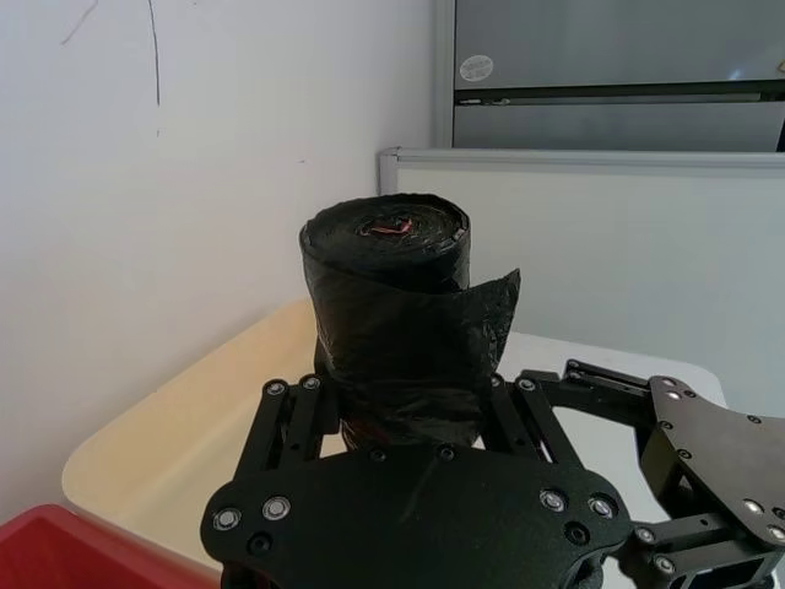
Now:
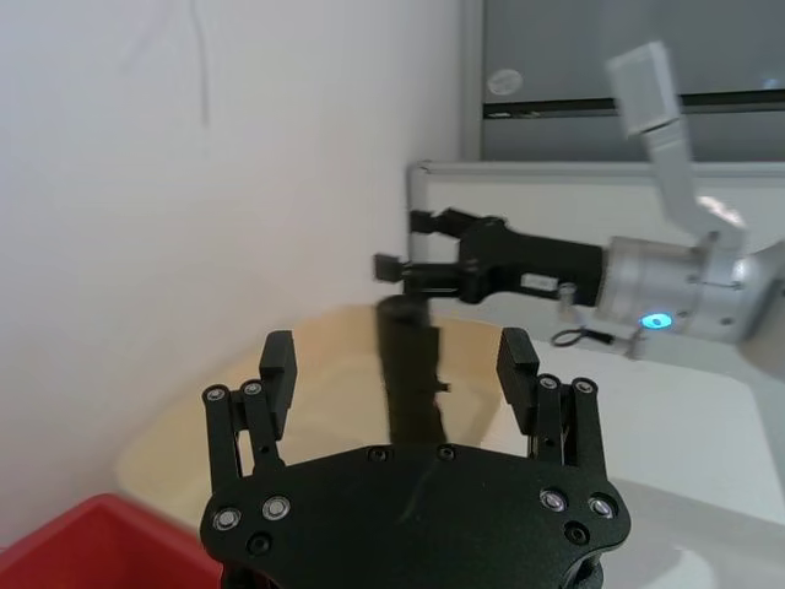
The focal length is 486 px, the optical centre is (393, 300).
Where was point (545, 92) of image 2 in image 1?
[516, 79]
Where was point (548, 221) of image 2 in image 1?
[519, 210]
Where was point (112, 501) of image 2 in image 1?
[54, 513]
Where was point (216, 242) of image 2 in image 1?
[173, 232]
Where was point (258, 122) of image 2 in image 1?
[216, 104]
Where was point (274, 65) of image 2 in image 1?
[233, 44]
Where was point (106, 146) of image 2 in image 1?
[43, 127]
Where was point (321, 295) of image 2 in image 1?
[288, 286]
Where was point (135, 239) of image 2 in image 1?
[81, 229]
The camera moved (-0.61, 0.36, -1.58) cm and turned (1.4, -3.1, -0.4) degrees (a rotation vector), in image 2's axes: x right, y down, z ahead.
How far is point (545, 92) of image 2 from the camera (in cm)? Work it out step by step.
Same point in image 1: (516, 79)
Lens distortion: small
Corrected for the turn = (516, 79) rotated by (-1.4, 3.1, 0.4) degrees = (544, 91)
Shift in x = 544 − 545 = -1 px, too small to triangulate
Depth by eye ≈ 105.1 cm
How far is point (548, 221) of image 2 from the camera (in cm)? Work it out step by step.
Same point in image 1: (519, 210)
Lens distortion: small
Corrected for the turn = (519, 210) rotated by (-1.4, 3.1, 0.4) degrees = (547, 222)
Shift in x = 547 − 548 = -1 px, too small to triangulate
Depth by eye ≈ 82.8 cm
